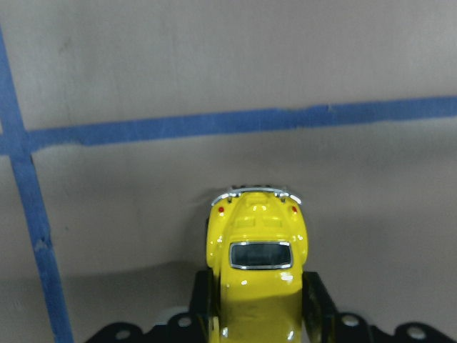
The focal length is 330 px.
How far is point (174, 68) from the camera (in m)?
0.151
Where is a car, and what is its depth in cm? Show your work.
Location: (255, 235)
Edges: (207, 264), (303, 264)
Apparent size = 303 - 207 = 96 px
Physical size ~ 4.2 cm
Distance = focal length * physical size / apparent size = 330 * 4.2 / 96 = 14.4 cm
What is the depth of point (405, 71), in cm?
15.5
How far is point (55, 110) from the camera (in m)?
0.153
